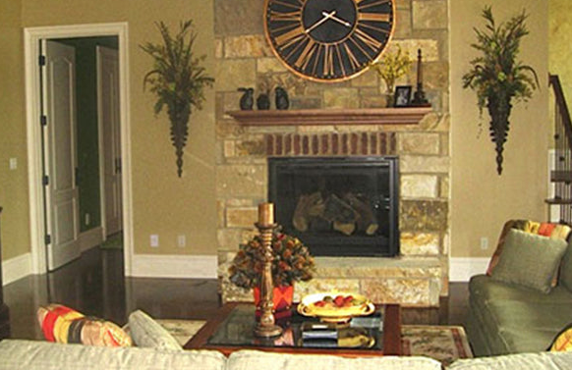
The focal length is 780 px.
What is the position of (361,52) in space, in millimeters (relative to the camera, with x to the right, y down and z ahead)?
(586, -1035, 6105)

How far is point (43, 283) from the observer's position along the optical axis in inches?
278

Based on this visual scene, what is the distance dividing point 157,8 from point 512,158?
3435 mm

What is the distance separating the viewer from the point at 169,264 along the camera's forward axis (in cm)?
725

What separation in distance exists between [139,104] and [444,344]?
144 inches

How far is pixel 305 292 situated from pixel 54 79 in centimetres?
347

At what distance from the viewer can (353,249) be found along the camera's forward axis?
6.29m

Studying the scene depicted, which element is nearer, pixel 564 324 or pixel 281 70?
pixel 564 324

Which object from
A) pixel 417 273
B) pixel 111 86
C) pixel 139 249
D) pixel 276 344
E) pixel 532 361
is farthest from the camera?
pixel 111 86

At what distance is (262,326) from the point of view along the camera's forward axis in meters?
3.79

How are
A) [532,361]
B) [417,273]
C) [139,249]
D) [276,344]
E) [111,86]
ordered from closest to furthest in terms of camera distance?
[532,361] < [276,344] < [417,273] < [139,249] < [111,86]

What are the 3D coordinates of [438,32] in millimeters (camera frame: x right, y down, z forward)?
(1177, -1174, 6052)

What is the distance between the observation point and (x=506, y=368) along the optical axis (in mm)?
2152

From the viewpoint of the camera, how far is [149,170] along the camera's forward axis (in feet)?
23.6

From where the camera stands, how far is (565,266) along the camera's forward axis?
181 inches

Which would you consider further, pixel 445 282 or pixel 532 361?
pixel 445 282

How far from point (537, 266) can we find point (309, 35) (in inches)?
102

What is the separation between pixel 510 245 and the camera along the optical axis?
4.83 metres

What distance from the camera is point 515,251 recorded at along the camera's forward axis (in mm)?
4769

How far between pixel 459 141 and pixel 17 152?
407cm

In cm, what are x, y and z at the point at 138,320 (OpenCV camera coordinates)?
(-51, 47, 267)

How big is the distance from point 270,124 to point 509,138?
2.19 m
